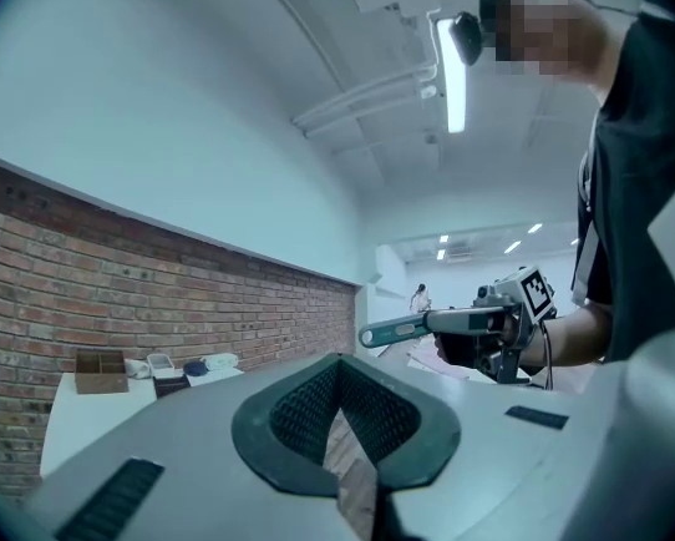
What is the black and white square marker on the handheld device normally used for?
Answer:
Tracking position by camera
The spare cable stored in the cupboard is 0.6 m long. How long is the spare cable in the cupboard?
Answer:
0.6 m
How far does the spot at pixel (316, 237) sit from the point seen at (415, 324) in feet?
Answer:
5.2 feet.
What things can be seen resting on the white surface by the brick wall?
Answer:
A brown divided box and some small white and dark items
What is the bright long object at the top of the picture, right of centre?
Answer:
It is a ceiling light.
